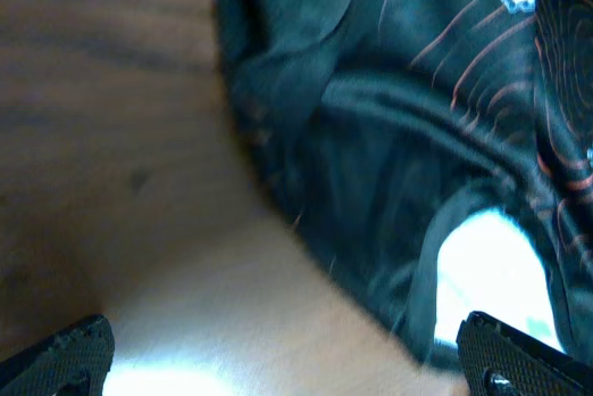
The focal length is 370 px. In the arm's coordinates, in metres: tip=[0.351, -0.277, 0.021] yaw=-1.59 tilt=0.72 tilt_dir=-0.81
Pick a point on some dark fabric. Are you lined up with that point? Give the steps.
Dark fabric: at (426, 105)
Going straight down, the gripper lands at: (236, 307)
Offset right in the picture ≈ 0.089 m
Offset up in the picture ≈ 0.081 m
Picture right, in the arm's axes = (cos(yaw), sin(yaw)) = (cos(-1.59), sin(-1.59)) = (-0.019, -1.000)
Picture up, in the arm's axes = (-sin(yaw), cos(yaw)) = (1.000, -0.019)
Move = offset right × picture right + offset up × picture up = 0.089 × (-0.019, -1.000) + 0.081 × (1.000, -0.019) = (0.079, -0.091) m
New position = tip + move = (0.351, -0.277) + (0.079, -0.091) = (0.430, -0.368) m
Length of the move = √(0.079² + (-0.091)²) = 0.121 m
Lined up (within 0.02 m)? 0.121 ≥ 0.02, so no
